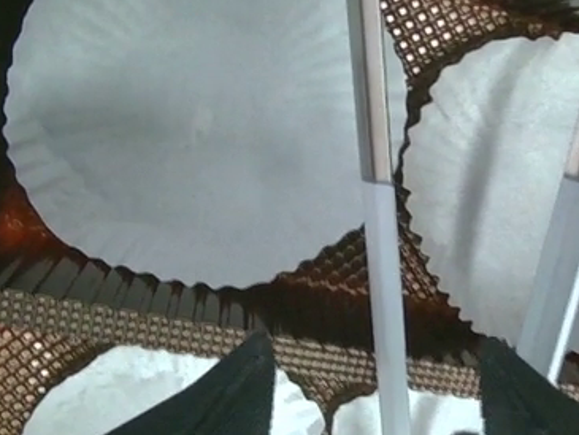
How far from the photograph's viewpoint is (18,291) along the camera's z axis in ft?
0.55

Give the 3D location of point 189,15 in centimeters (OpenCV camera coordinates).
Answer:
(-2.5, -5.2, 18.5)

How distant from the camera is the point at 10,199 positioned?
7.40 inches

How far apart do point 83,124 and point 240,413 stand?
0.358 ft

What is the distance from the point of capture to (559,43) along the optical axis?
18.1 cm

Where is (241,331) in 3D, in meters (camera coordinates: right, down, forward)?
(-0.012, 0.029, 0.175)

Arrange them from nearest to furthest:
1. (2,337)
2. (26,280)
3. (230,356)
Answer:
(230,356) → (26,280) → (2,337)

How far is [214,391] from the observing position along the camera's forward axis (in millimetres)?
110

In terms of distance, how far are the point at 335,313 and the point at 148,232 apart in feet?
0.18

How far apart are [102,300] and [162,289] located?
1.6 cm

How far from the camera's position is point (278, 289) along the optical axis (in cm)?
19.5

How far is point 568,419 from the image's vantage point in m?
0.09

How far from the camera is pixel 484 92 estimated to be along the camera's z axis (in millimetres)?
186

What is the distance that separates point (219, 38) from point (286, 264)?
62 millimetres

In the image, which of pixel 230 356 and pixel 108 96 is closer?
pixel 230 356

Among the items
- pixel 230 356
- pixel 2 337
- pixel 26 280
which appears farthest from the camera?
pixel 2 337

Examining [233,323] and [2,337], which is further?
[2,337]

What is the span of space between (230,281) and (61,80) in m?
0.07

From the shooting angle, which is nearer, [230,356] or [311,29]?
[230,356]

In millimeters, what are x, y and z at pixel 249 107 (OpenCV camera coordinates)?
(-10, -30, 195)

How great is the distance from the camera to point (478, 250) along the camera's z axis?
19.3 cm

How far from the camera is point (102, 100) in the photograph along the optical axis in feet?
0.62

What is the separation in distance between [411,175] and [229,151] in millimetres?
52
